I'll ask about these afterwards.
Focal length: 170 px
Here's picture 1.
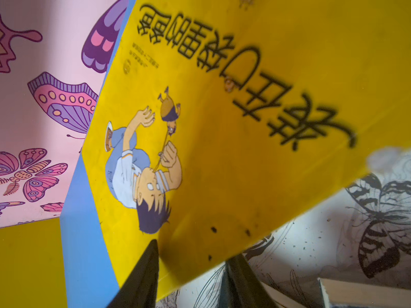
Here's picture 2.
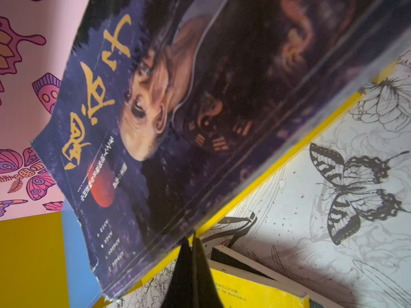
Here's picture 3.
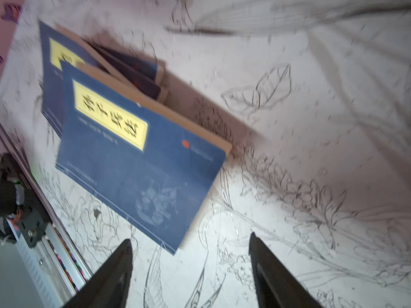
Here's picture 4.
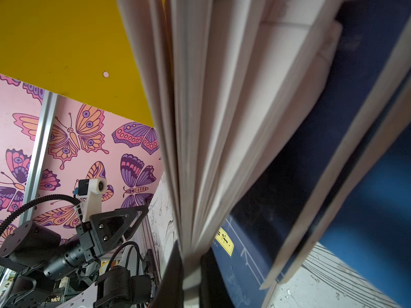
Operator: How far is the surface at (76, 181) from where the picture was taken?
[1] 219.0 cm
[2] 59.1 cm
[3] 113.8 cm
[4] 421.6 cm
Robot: [2]
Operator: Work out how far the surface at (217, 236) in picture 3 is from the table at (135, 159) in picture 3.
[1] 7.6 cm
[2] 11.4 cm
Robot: [2]
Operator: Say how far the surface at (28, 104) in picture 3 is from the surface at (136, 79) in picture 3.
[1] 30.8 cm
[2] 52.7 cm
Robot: [1]
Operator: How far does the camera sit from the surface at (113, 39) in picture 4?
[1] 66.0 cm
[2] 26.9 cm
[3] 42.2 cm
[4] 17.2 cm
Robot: [4]
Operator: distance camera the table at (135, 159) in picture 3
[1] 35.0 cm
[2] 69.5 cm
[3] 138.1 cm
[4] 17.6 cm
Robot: [4]
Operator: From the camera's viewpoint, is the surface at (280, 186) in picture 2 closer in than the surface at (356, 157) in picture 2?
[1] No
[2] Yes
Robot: [1]
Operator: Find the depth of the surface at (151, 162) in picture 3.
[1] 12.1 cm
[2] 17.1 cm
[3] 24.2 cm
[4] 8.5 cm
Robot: [2]
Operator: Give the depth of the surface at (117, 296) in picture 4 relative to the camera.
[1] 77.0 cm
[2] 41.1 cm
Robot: [2]
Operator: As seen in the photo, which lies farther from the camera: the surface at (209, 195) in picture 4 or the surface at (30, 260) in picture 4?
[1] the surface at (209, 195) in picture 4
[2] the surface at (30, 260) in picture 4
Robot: [2]
